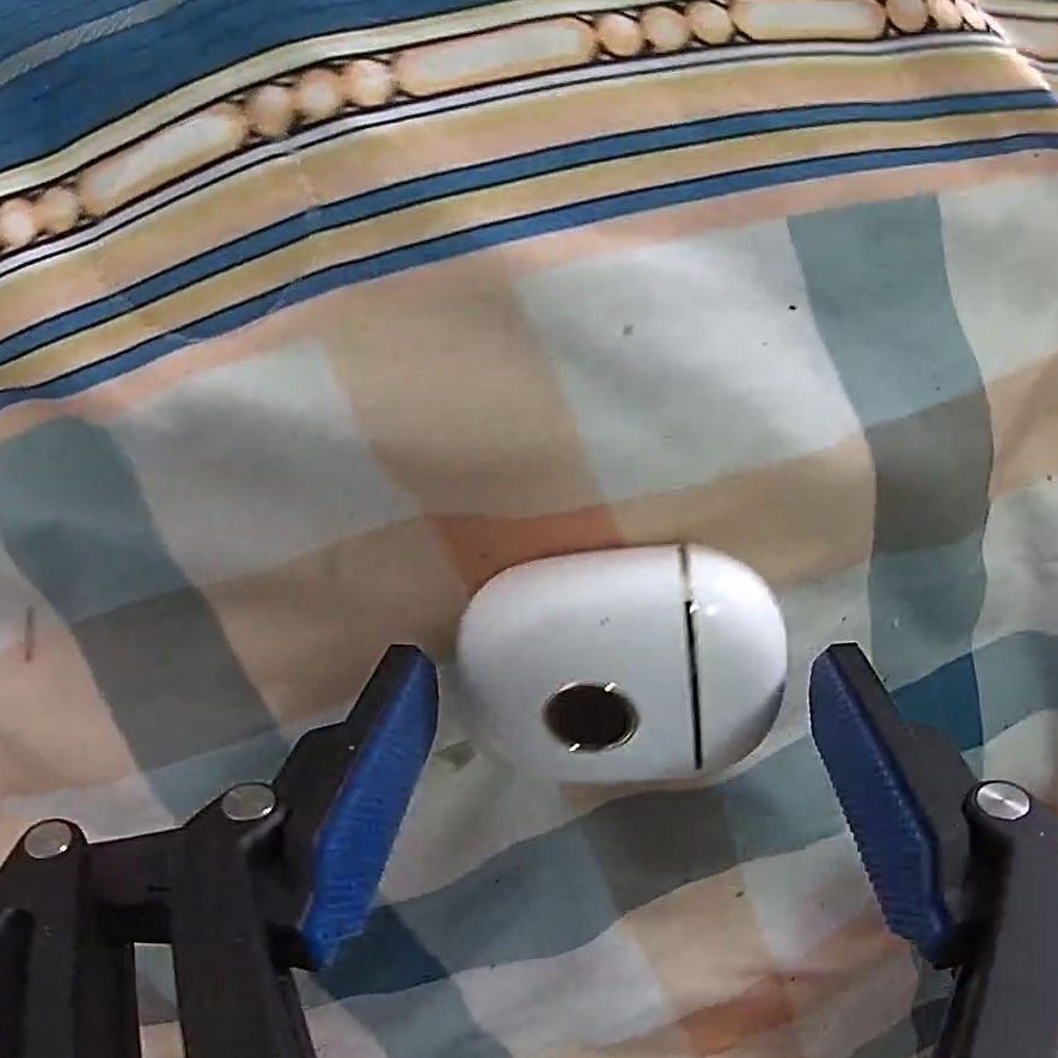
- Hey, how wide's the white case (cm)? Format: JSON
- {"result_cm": 4.9}
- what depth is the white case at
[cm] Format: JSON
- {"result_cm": 10.1}
